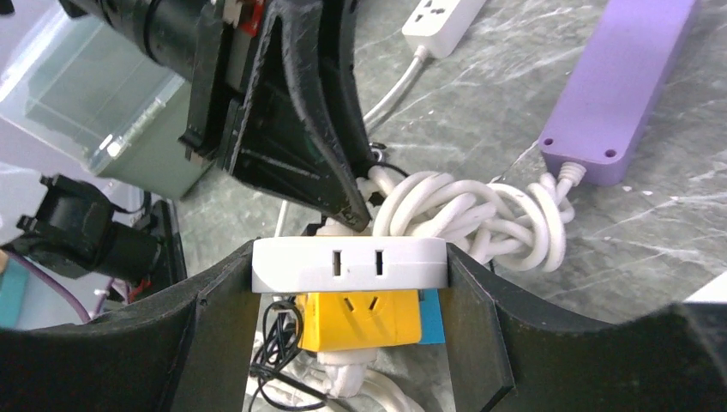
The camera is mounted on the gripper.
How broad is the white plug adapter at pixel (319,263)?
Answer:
Best guess: 0.016 meters.
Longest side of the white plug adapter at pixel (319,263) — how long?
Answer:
That's around 0.061 meters.
